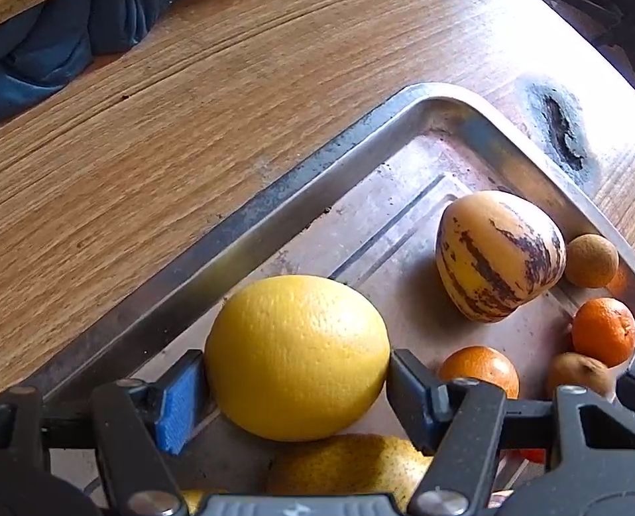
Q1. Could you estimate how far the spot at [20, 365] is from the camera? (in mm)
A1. 164 mm.

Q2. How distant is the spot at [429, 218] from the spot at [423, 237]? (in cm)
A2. 1.1 cm.

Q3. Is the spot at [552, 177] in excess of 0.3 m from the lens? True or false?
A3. False.

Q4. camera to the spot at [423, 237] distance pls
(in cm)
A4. 21.7 cm.

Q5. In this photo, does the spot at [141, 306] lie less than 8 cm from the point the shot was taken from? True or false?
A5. False.

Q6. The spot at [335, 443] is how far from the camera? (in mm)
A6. 141 mm.

